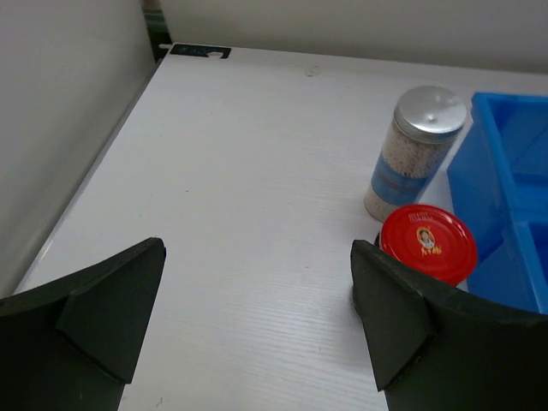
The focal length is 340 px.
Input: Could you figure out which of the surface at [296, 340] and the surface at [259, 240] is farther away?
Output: the surface at [259, 240]
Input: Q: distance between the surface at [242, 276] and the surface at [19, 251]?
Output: 288 mm
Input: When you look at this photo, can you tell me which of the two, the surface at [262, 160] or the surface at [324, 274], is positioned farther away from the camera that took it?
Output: the surface at [262, 160]
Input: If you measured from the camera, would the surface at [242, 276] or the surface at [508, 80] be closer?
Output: the surface at [242, 276]
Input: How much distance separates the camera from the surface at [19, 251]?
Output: 416 mm
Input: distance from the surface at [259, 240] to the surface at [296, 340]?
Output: 119 mm
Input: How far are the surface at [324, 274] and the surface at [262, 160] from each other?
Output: 180 mm
